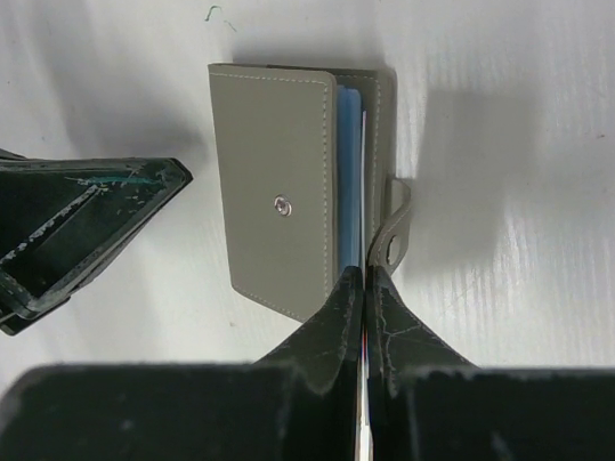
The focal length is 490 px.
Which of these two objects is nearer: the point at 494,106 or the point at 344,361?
the point at 344,361

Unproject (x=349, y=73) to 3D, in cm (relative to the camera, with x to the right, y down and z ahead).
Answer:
(1.7, -6.0, 18.6)

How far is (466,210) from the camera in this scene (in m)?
0.180

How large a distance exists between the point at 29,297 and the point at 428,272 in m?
0.164

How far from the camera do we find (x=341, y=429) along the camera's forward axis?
51 millimetres

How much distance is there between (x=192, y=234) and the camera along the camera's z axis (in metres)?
0.276

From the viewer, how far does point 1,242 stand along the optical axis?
22.3 centimetres

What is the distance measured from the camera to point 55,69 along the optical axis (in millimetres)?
298

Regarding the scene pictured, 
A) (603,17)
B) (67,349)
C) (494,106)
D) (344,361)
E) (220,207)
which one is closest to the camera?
(344,361)

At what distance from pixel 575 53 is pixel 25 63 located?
30.5cm

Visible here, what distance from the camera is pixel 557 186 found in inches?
6.22

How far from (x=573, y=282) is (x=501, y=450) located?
0.159 metres

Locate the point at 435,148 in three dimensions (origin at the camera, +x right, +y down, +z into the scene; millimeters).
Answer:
(48, -31, 180)

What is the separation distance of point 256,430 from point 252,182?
18.2 cm

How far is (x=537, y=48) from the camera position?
148 mm

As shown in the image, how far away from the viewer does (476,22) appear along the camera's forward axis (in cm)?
15.7

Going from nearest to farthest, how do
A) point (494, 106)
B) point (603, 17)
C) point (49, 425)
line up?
point (49, 425)
point (603, 17)
point (494, 106)

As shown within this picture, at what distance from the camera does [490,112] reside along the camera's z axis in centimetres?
16.3

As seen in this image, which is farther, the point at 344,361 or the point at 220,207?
the point at 220,207

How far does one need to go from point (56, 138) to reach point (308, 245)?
0.678 feet

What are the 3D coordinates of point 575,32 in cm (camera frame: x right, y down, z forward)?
(8.3, -6.1, 14.1)

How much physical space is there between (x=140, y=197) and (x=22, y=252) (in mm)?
52
